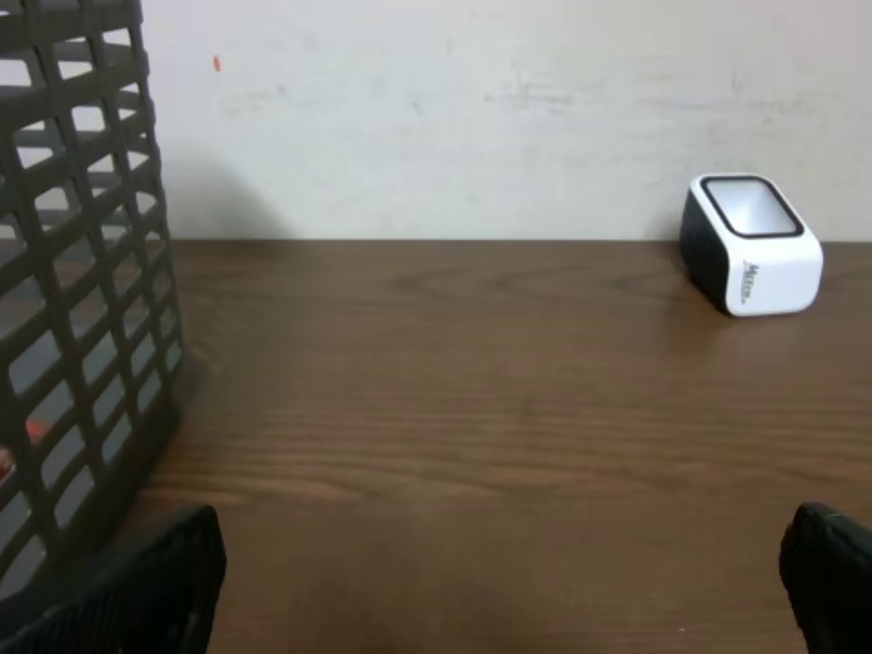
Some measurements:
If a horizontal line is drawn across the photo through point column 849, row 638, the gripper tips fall above it.
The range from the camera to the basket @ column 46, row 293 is 21.1 cm.
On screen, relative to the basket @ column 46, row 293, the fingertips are lower.
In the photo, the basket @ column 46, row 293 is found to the left of the gripper.
